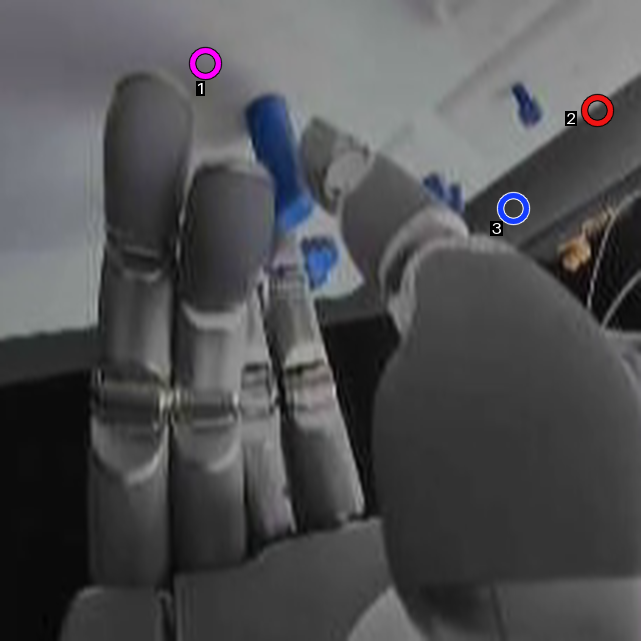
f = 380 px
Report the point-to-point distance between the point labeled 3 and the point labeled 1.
Roughly 43.5 centimeters
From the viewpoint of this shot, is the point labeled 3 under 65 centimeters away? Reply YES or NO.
YES
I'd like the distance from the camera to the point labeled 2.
Roughly 26.0 centimeters
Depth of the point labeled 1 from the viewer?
Roughly 11.3 centimeters
